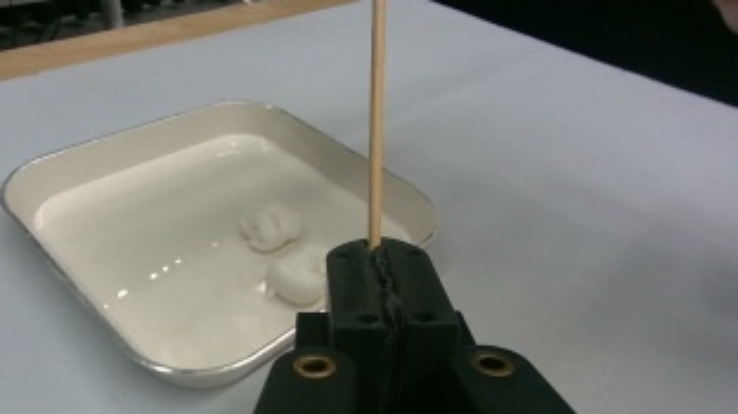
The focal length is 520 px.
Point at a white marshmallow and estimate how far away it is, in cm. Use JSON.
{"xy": [270, 223], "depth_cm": 23.1}
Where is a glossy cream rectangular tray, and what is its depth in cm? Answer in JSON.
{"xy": [131, 202], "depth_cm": 24.5}
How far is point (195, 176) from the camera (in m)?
0.266
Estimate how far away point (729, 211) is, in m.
0.299
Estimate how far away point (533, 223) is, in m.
0.269
